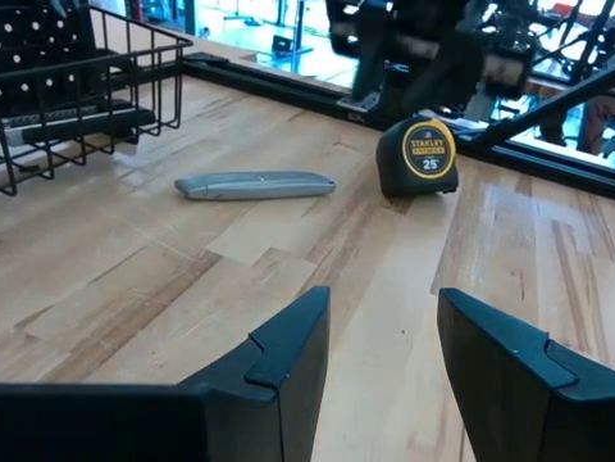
How far apart are the fingertips and the yellow-black tape measure seen at (424, 153)? (in centimetres) Answer in JSON. Answer: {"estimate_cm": 34.5}
